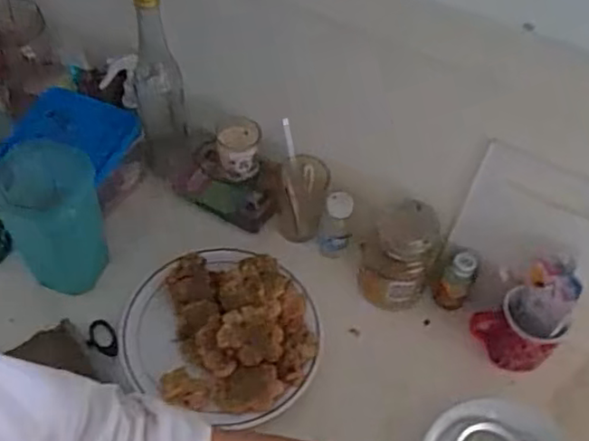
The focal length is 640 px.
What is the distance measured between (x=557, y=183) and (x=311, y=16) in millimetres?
279

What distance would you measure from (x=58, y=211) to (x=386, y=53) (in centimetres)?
36.5

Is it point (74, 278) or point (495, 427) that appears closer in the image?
point (495, 427)

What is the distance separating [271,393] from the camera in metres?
0.666

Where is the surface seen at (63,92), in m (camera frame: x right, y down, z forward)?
(-0.308, -0.170, 0.832)

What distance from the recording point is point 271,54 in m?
0.689

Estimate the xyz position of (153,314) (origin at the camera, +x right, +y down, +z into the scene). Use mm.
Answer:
(-161, 107, 720)

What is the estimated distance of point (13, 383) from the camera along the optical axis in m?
0.355

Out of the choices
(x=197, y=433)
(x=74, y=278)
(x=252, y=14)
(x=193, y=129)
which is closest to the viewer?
(x=197, y=433)

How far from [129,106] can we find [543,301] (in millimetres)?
542

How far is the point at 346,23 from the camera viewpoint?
61.4 cm

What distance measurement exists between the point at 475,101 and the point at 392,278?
0.675 feet

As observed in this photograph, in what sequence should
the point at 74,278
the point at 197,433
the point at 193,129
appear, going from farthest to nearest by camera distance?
1. the point at 193,129
2. the point at 74,278
3. the point at 197,433

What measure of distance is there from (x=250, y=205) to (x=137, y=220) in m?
0.154

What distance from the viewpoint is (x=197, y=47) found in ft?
2.363

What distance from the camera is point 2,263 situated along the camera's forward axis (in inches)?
30.56

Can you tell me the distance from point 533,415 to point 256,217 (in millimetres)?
368

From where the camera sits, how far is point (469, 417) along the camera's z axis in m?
0.658

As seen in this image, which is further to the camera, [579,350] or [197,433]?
[579,350]

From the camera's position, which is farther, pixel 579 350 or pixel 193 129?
pixel 193 129

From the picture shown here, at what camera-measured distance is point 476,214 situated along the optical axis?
27.22 inches

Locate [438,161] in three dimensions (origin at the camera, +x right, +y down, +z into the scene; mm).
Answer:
(152, -63, 693)

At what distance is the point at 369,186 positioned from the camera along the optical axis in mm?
755
